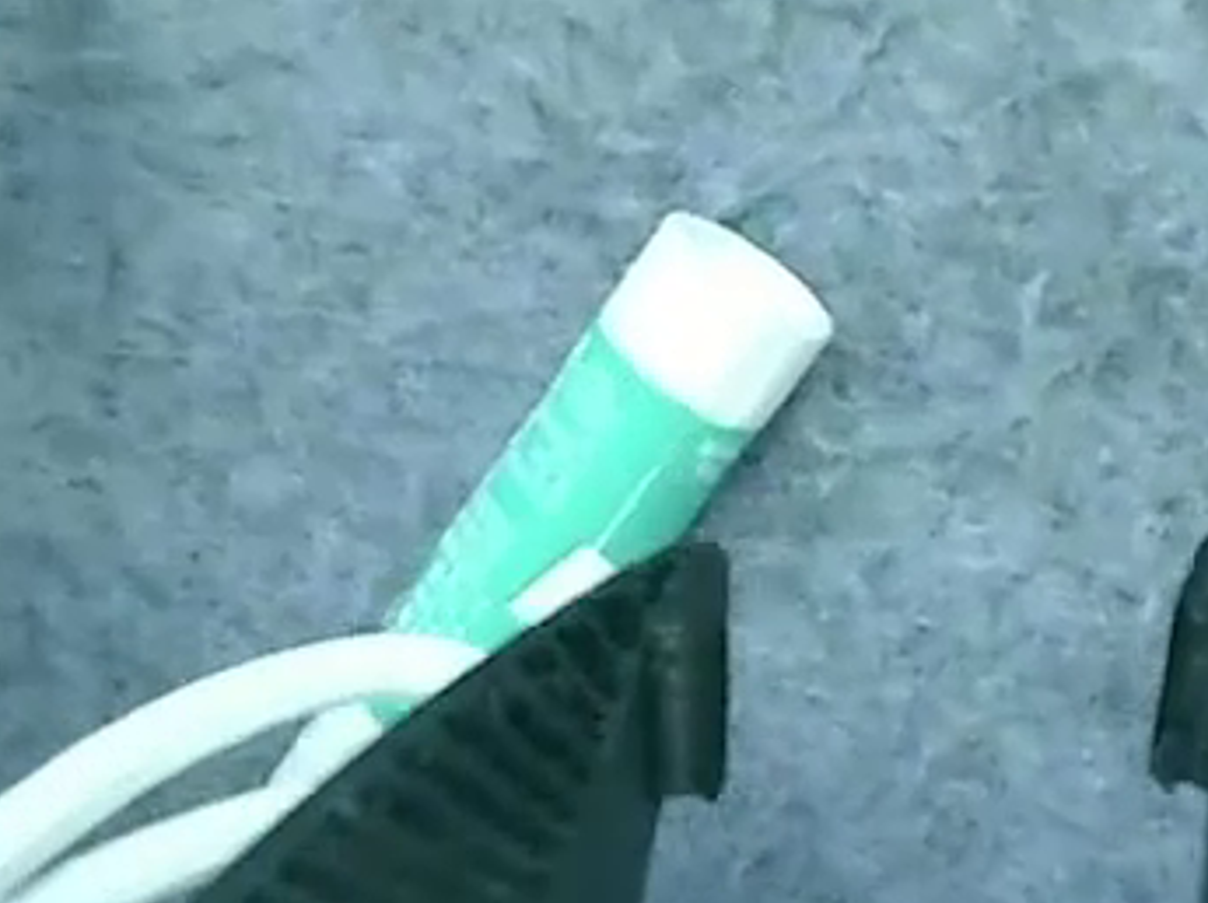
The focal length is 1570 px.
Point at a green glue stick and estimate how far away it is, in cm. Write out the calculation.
Location: (705, 341)
Edges: (476, 650), (764, 254)
Apparent size = √((764 - 476)² + (650 - 254)²) = 490 px
Physical size ≈ 4.8 cm
Distance from the camera = focal length × physical size / apparent size = 1570 × 4.8 / 490 = 15.4 cm
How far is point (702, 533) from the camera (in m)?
0.169
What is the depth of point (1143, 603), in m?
0.160
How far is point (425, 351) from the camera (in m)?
0.172
